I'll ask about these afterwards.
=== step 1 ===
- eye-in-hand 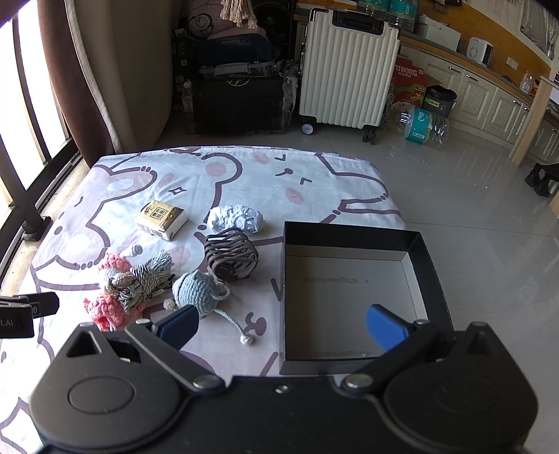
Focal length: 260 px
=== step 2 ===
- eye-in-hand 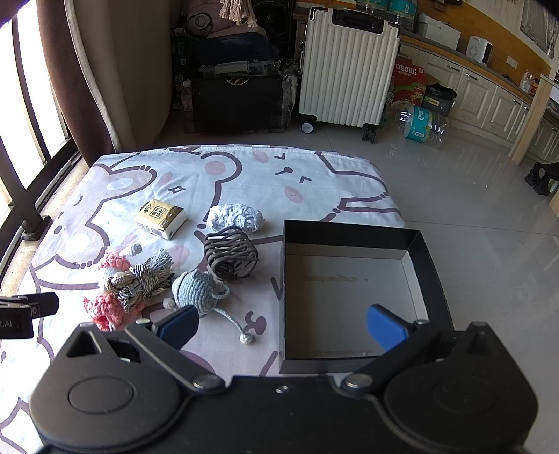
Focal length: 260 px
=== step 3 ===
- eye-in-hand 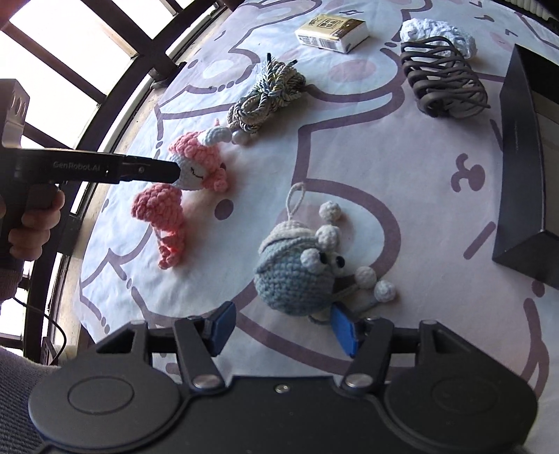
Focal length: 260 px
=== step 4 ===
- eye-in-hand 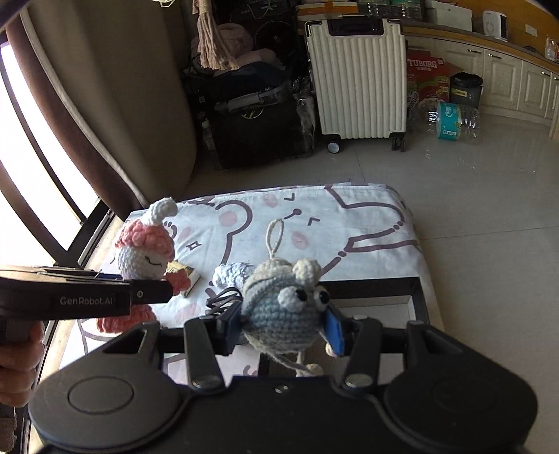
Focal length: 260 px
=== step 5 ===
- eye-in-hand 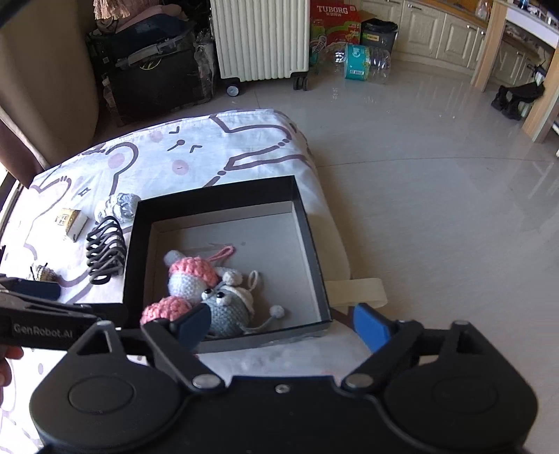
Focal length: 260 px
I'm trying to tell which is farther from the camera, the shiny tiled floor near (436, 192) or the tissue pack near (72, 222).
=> The shiny tiled floor.
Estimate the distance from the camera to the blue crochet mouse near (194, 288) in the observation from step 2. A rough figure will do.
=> 11 inches.
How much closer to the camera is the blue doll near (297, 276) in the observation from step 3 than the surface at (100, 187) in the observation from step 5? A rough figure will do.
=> 11 inches.
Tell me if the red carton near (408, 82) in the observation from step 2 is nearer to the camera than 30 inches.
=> No.
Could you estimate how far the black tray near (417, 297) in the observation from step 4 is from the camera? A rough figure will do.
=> 12 inches.
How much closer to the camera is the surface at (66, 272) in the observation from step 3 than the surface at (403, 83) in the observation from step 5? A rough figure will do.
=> 22 inches.
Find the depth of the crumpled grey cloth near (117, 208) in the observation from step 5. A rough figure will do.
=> 13 inches.
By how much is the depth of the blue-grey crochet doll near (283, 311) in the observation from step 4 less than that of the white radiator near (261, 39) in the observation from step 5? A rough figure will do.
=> 24 inches.
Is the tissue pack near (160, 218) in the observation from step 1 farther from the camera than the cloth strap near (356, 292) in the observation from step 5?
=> Yes.
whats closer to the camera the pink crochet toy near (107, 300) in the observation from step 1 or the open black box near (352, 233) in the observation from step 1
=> The pink crochet toy.
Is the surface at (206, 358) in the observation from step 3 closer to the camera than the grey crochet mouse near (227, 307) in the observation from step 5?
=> Yes.
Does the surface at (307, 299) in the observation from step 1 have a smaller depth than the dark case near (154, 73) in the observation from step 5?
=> Yes.
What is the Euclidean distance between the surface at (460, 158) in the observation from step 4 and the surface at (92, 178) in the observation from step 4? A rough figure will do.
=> 51 inches.
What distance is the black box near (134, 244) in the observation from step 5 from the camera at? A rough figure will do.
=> 10 inches.
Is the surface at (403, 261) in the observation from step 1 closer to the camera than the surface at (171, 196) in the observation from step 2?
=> Yes.
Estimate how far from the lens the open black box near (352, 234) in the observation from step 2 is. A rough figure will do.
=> 14 inches.
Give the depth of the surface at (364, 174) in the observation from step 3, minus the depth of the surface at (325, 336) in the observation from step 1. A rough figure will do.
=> -4 inches.
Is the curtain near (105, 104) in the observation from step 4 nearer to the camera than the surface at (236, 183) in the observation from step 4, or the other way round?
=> The curtain near (105, 104) in the observation from step 4.
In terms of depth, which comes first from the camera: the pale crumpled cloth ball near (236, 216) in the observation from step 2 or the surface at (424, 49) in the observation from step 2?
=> The pale crumpled cloth ball near (236, 216) in the observation from step 2.
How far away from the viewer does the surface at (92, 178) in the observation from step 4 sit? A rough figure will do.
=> 22 inches.
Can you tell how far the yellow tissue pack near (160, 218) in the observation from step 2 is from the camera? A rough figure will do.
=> 15 inches.
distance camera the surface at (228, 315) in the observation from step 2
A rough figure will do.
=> 12 inches.
